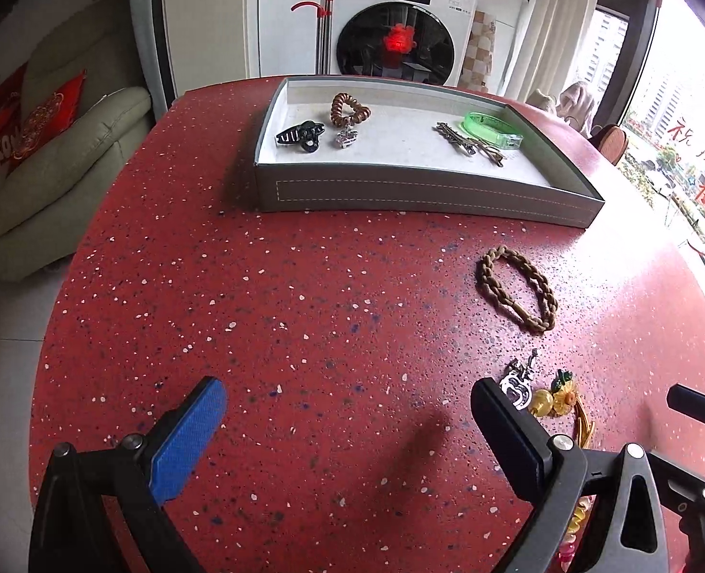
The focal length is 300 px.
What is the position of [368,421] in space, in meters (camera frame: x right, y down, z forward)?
(0.007, 0.057, 0.115)

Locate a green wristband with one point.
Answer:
(493, 130)

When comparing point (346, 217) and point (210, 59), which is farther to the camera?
point (210, 59)

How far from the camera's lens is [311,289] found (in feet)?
0.497

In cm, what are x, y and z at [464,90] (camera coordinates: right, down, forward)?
(20.3, -35.6, 42.2)

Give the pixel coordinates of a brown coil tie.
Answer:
(349, 108)

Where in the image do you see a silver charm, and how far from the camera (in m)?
(346,137), 0.233 m

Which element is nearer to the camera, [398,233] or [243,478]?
[243,478]

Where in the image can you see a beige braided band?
(516, 287)

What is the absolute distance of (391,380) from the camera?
126mm

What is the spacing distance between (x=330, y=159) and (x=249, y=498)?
0.226 m

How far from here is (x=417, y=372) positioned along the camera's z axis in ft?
0.425

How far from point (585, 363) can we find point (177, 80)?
1.140 meters

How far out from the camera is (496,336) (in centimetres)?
14.3

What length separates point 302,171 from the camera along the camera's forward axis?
0.158 metres

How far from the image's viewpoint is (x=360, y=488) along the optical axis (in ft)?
0.322

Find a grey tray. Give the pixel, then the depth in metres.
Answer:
(421, 196), 0.181 metres

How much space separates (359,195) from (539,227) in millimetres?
149

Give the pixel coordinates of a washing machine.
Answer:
(392, 25)

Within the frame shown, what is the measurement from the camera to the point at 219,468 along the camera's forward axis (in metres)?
0.097

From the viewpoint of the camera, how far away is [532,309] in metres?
0.155

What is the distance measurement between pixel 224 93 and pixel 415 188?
356 mm

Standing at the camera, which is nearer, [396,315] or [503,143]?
[396,315]
